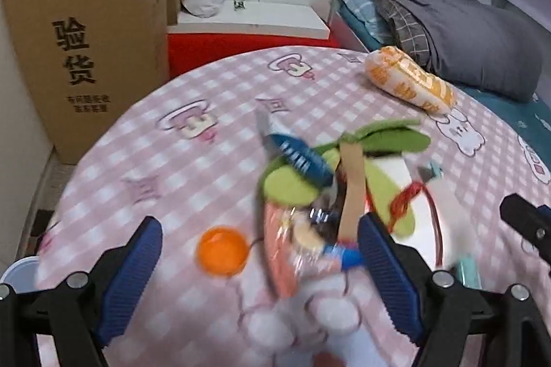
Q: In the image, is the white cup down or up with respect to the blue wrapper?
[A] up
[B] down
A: [B] down
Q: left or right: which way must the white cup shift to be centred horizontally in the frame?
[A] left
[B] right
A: [B] right
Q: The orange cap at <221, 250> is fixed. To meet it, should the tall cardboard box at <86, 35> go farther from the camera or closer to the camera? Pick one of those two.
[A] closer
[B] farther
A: [A] closer
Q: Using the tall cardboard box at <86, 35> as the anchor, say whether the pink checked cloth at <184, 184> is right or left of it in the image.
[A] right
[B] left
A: [A] right
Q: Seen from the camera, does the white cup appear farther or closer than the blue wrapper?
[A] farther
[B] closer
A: [A] farther
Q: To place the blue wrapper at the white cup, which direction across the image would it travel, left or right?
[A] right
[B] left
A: [B] left
